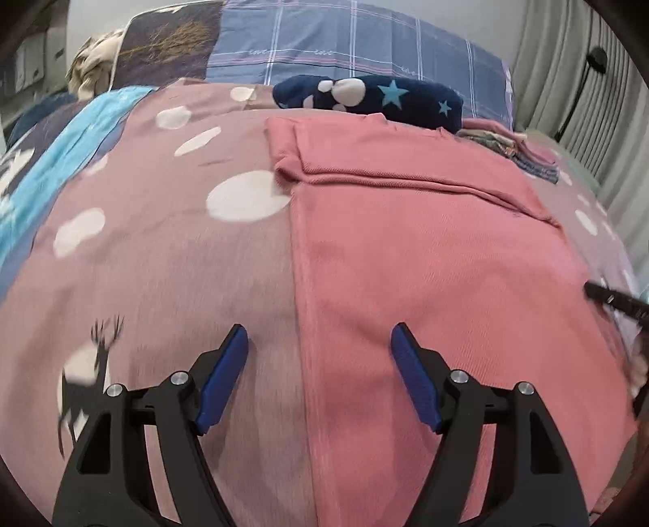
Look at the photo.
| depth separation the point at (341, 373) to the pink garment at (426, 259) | 45 mm |
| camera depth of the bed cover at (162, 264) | 138 mm |
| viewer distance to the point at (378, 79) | 349 mm |
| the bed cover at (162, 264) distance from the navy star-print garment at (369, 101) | 411 mm |
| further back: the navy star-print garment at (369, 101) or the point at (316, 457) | The navy star-print garment at (369, 101) |
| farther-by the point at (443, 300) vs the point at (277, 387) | 31 mm |
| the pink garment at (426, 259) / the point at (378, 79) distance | 383 mm |
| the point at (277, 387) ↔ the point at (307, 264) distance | 70 mm |
